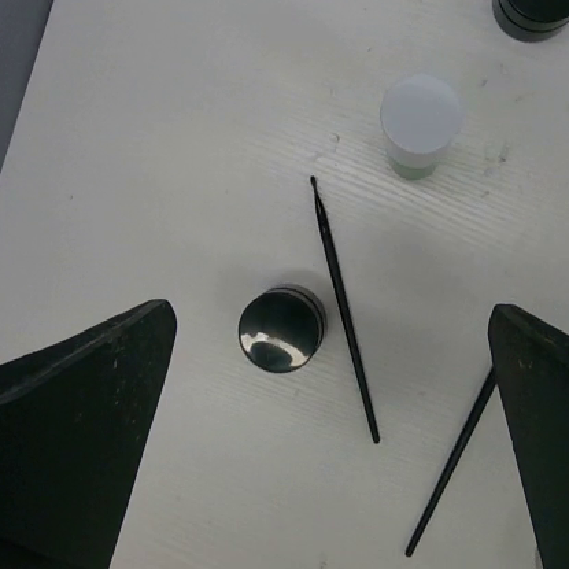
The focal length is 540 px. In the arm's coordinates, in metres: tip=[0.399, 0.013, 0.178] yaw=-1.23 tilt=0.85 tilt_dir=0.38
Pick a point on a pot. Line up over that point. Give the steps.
Pot: pixel (281, 328)
Where the gripper would land: (354, 271)
Error right in the image ≈ -0.038 m
Error up in the image ≈ -0.029 m
Image right, in the arm's axes = (cos(yaw), sin(yaw)) = (cos(-1.23), sin(-1.23)) = (0.334, -0.942)
Image up, in the arm's axes = (-sin(yaw), cos(yaw)) = (0.942, 0.334)
Move = error right × image right + error up × image up = -0.038 × (0.334, -0.942) + (-0.029) × (0.942, 0.334) = (-0.040, 0.026) m
New position = tip + move = (0.399, 0.013) + (-0.040, 0.026) = (0.359, 0.039) m
Length of the move = √((-0.040)² + 0.026²) = 0.048 m
Lined up already (within 0.02 m)? 0.048 ≥ 0.02, so no
